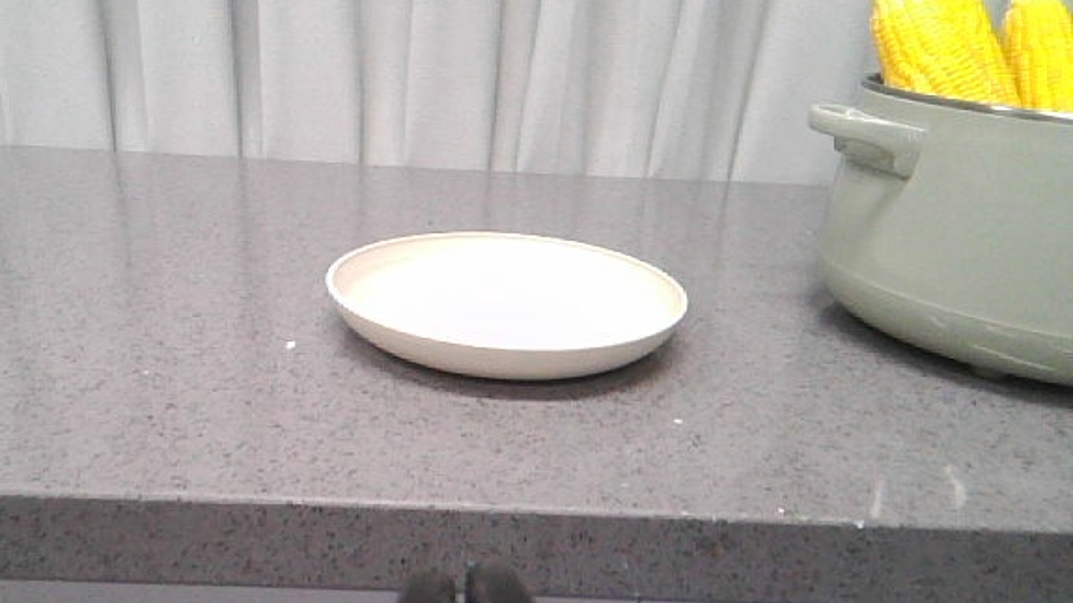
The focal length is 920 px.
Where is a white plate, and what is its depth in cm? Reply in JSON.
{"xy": [486, 305], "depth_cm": 53.9}
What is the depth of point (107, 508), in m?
0.350
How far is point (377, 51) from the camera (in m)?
0.900
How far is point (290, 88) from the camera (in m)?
0.896
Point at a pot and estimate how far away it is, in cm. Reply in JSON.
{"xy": [947, 236], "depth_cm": 45.9}
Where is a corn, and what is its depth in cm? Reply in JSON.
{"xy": [933, 34], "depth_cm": 50.2}
